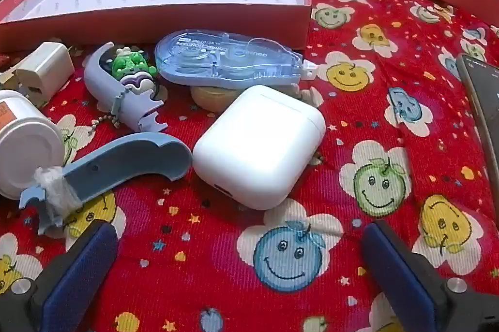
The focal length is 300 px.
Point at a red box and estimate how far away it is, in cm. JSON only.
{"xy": [143, 18], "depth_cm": 16.7}
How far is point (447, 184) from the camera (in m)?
0.12
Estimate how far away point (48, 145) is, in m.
0.11
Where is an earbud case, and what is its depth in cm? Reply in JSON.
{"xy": [260, 141], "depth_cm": 11.5}
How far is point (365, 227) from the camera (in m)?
0.10
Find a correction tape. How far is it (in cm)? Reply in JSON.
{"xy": [228, 59], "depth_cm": 14.6}
